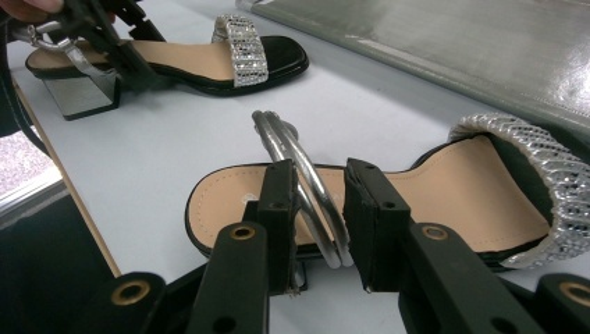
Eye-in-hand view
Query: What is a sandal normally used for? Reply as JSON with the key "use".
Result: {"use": "wearing on the foot"}
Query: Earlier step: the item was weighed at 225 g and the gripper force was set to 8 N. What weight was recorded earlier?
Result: The recorded weight was 225 g.
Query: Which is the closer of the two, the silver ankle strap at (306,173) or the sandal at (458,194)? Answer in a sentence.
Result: It's the silver ankle strap.
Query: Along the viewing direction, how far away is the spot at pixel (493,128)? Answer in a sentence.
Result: The spot at pixel (493,128) sits about 17.3 centimeters away.
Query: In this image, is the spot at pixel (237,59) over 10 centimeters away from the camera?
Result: yep
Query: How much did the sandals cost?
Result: The photo doesn't show a price, so I can't tell what they cost.
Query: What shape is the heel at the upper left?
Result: Blocky, flared at the bottom
